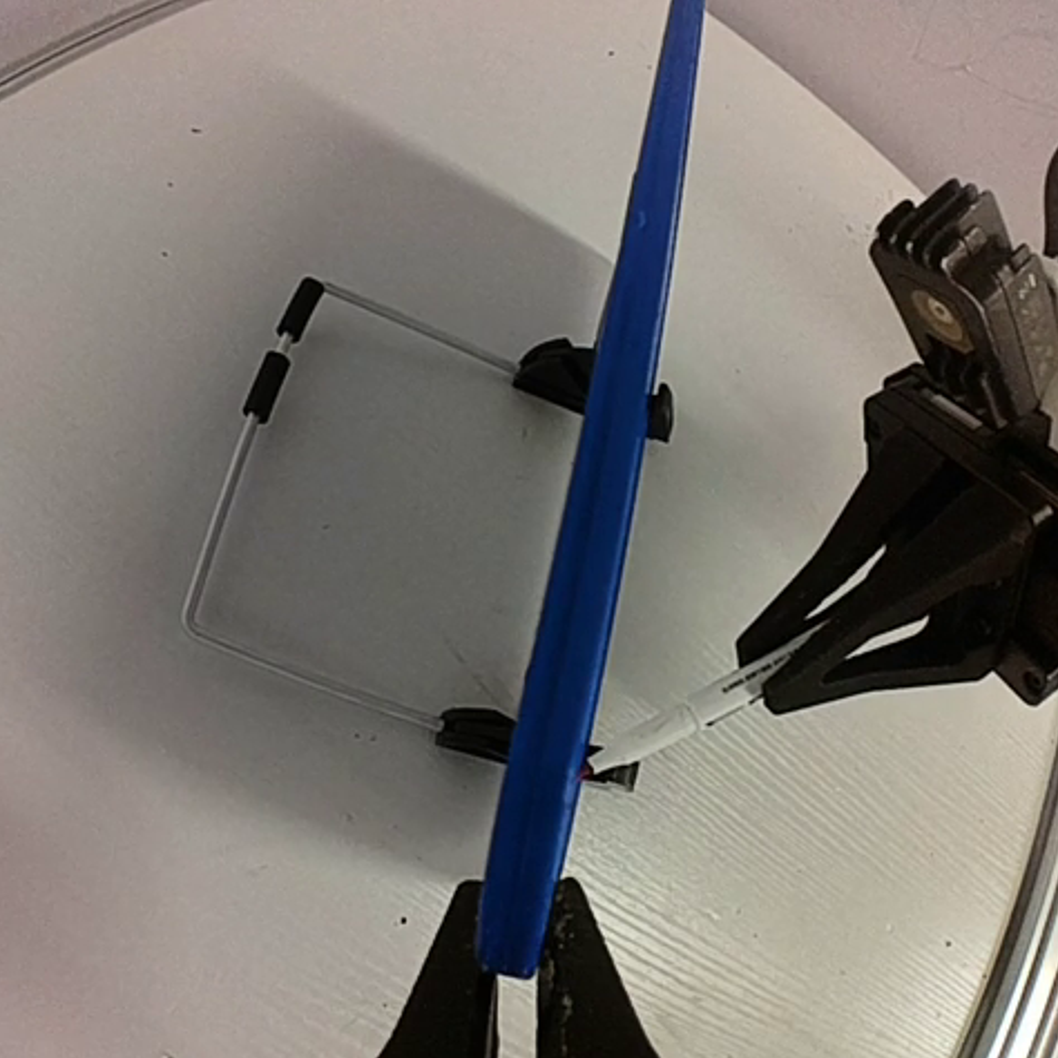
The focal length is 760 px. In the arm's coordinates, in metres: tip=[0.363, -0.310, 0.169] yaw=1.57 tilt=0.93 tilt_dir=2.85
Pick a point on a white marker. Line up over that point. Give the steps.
White marker: at (735, 690)
Where the gripper would land: (354, 866)
Gap right in the image ≈ 0.084 m
Gap up in the image ≈ 0.047 m
Image right, in the arm's axes = (cos(yaw), sin(yaw)) = (cos(1.57), sin(1.57)) = (0.001, 1.000)
Image up, in the arm's axes = (-sin(yaw), cos(yaw)) = (-1.000, 0.001)
Move = gap right × image right + gap up × image up = 0.084 × (0.001, 1.000) + 0.047 × (-1.000, 0.001) = (-0.047, 0.084) m
New position = tip + move = (0.363, -0.310) + (-0.047, 0.084) = (0.316, -0.226) m
Length of the move = √((-0.047)² + 0.084²) = 0.096 m
Lined up to begin with (within 0.02 m)? 0.096 ≥ 0.02, so no
